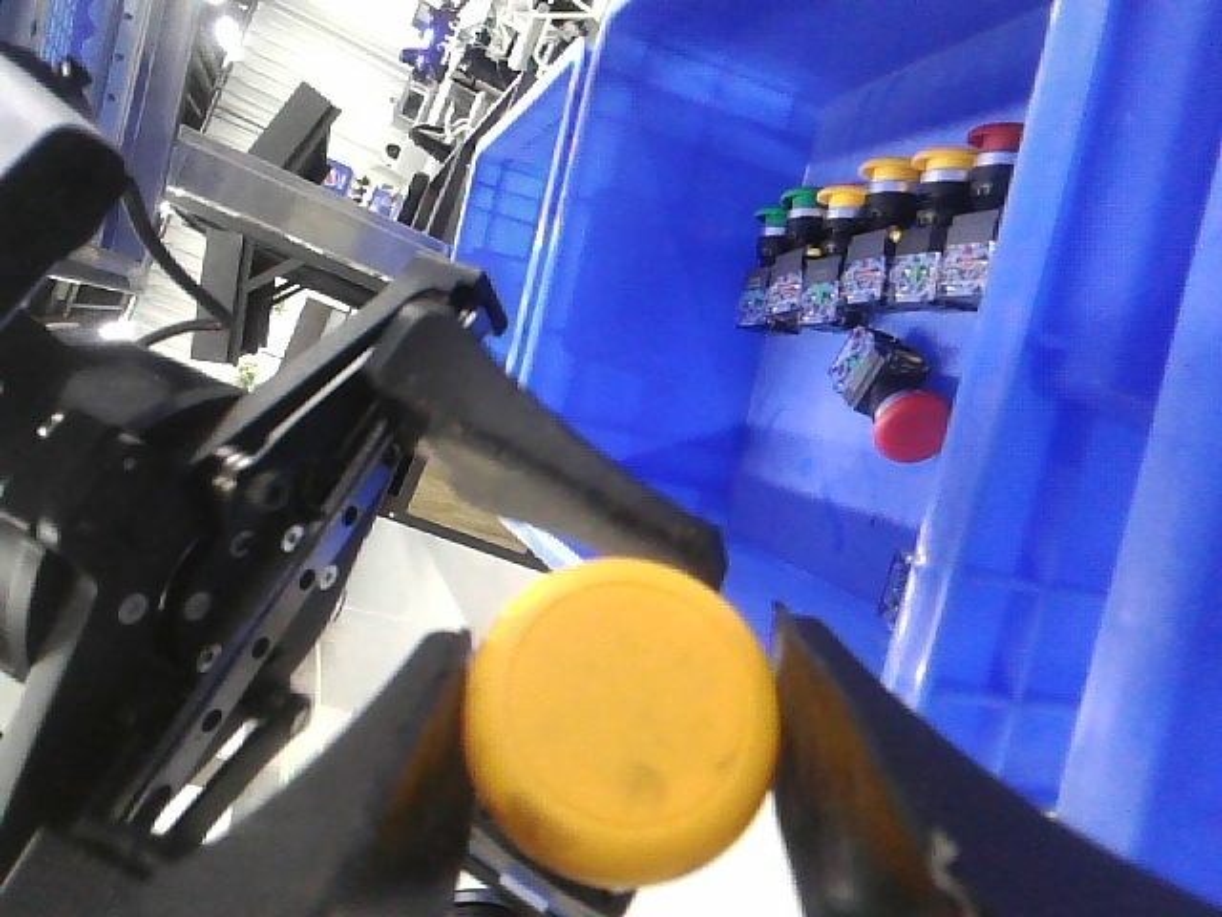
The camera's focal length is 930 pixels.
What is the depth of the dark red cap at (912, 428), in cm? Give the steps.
Real size ≈ 3.2 cm
Endpoints: (912, 392), (912, 461)
Size in pixels = 461 − 392 = 69 px
Depth = focal length × real size / size in pixels = 930 × 3.2 / 69 = 43.1 cm
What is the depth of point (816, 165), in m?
0.60
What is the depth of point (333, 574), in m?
0.20
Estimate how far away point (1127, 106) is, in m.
0.18
